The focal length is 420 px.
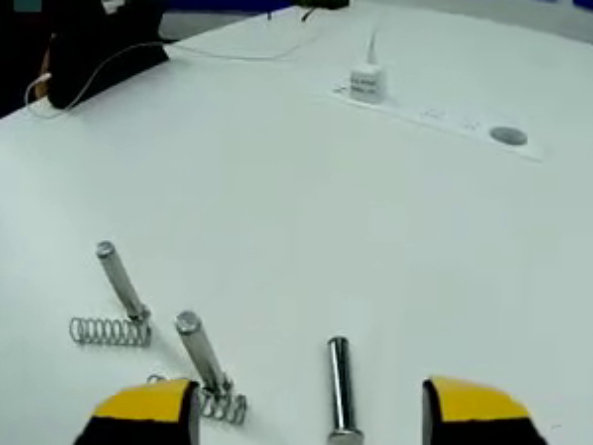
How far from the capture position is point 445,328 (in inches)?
8.67

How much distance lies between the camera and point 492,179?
12.90 inches

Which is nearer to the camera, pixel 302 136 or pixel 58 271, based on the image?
pixel 58 271

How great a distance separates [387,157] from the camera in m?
0.37

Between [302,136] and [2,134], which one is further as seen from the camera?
[2,134]

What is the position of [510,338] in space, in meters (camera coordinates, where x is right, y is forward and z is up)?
(0.120, 0.208, -0.068)

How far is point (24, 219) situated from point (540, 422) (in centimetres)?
42.9

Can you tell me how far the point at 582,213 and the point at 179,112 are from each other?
0.45 metres

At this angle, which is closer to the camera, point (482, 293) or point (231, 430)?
point (231, 430)

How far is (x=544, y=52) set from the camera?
0.62m

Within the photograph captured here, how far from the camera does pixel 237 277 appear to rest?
26.8 cm

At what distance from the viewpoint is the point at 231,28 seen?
84.7 centimetres

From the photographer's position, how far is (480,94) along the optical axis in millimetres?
473

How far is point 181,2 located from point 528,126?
151.77 inches

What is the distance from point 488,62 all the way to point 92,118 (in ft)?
1.98

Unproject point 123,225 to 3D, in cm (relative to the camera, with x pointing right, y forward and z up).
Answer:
(-14.1, 32.1, -0.4)

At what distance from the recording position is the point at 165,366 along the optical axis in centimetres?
21.6

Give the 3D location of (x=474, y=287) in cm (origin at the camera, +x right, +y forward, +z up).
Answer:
(11.0, 24.1, -4.2)

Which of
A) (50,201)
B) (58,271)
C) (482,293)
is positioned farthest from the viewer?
(50,201)

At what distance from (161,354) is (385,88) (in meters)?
0.42

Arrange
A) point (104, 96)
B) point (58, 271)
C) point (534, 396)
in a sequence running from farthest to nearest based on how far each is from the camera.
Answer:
point (104, 96) > point (58, 271) > point (534, 396)

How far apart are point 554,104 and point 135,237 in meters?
0.50

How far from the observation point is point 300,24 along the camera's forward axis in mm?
826
